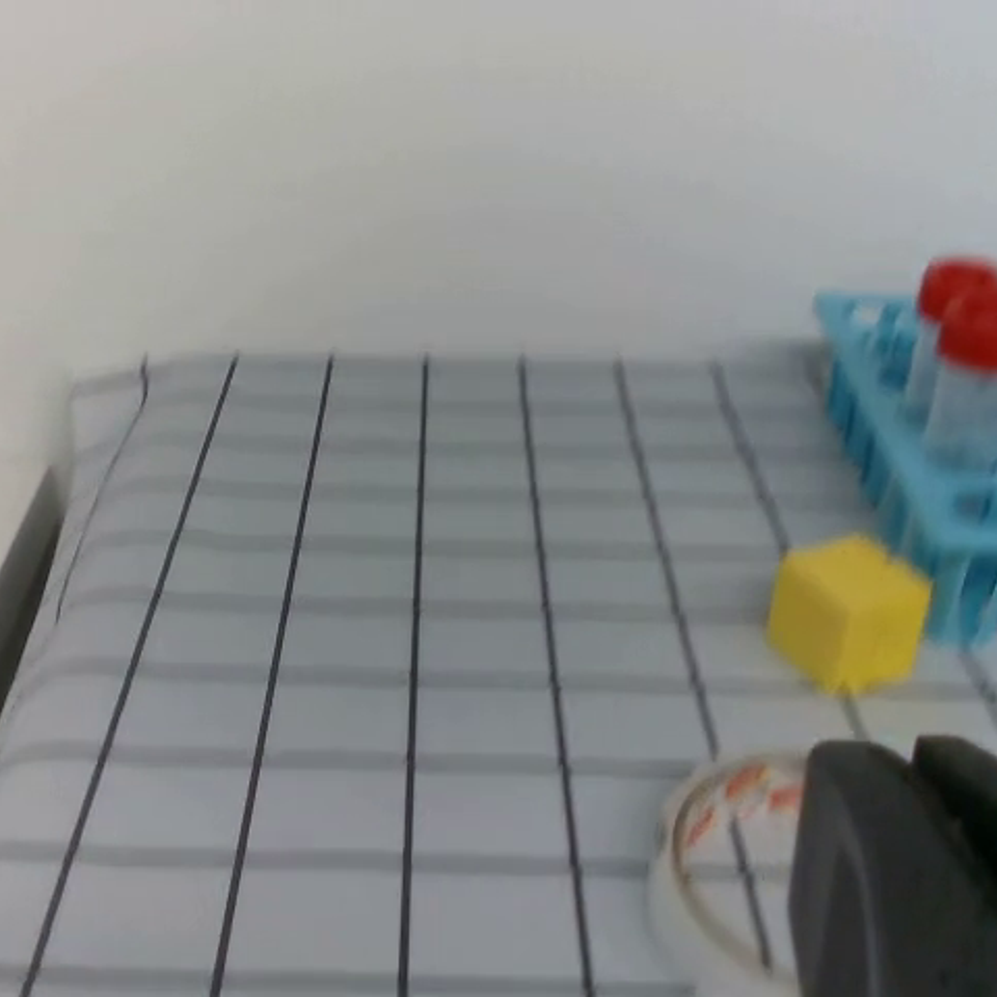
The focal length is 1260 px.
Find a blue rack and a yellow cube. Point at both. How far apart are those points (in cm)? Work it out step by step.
Blue rack: pixel (991, 534), depth ≈ 42.3 cm
Yellow cube: pixel (850, 607), depth ≈ 41.2 cm
Offset in the image plane ≈ 5.5 cm
Depth offset = 42.3 - 41.2 = 1.1 cm
Total distance = √(offset in the image plane² + depth offset²) = √(5.5² + 1.1²) = 5.6 cm
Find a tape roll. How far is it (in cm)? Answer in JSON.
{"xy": [757, 788], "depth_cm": 37.9}
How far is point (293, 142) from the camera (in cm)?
60.0
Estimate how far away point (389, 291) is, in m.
0.640
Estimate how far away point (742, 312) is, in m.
0.632
